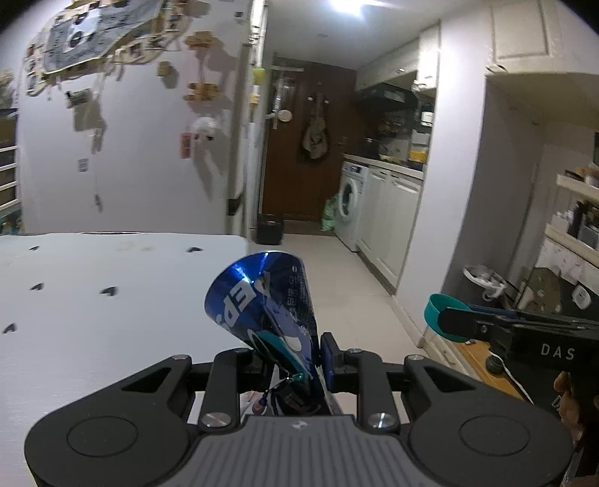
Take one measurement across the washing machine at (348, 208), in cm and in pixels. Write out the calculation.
Actual size ≈ 81.8 cm
Edges: (344, 244), (355, 163)
Size in the image = √((355 - 344)² + (244 - 163)²) = 82 px
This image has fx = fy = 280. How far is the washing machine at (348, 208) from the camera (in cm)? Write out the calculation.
Distance from the camera = focal length × actual size / size in the image = 280 × 81.8 / 82 = 279.3 cm
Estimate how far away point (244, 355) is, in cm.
10.0
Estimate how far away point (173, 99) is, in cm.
82.4
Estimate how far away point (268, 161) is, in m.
2.883
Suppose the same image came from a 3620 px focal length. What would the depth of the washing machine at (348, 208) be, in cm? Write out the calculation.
Distance from the camera = focal length × actual size / size in the image = 3620 × 81.8 / 82 = 3611.2 cm
